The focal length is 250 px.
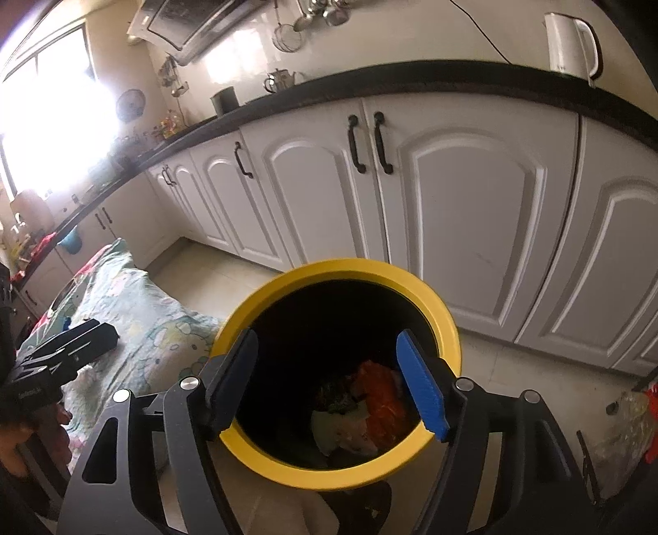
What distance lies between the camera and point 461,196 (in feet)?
1.35

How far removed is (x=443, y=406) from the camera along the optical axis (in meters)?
0.07

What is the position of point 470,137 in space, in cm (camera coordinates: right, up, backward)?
(23.7, 21.9, -32.7)

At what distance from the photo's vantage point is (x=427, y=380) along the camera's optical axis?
81mm

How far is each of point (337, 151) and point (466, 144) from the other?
273mm

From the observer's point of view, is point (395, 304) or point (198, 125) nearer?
point (395, 304)

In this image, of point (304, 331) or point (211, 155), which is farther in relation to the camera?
point (211, 155)

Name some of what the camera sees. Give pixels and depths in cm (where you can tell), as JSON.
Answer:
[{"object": "clear plastic bag", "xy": [625, 424]}, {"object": "yellow-rimmed black bin", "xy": [341, 268], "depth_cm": 33.0}, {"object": "green wrapper", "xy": [333, 397], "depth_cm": 39.0}, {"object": "crumpled red plastic bag", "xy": [378, 399], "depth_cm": 33.0}]

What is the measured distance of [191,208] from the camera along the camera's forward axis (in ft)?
3.96

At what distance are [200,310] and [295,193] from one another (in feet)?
2.71

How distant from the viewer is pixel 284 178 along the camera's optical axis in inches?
25.82

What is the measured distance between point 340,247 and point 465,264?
353 mm

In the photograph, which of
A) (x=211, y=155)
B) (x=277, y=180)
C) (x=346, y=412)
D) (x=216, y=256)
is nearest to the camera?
(x=346, y=412)

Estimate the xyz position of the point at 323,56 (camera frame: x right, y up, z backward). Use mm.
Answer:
(-14, 927, -808)

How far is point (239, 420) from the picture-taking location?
0.22m

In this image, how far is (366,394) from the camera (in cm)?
34.4

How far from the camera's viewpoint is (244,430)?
20.9 cm
